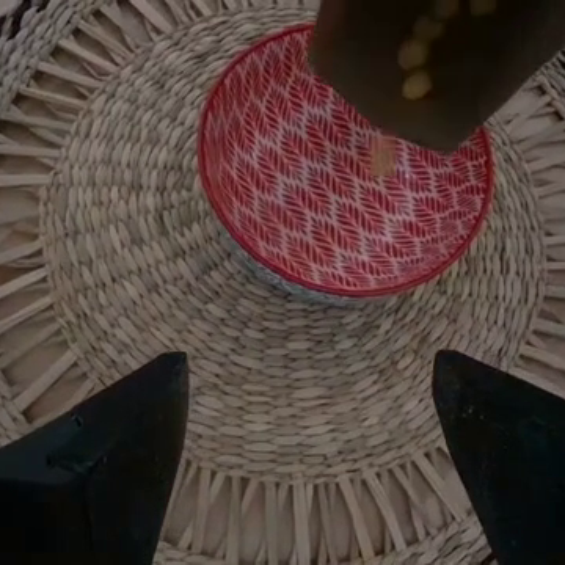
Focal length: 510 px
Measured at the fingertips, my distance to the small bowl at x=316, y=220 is 11 cm.
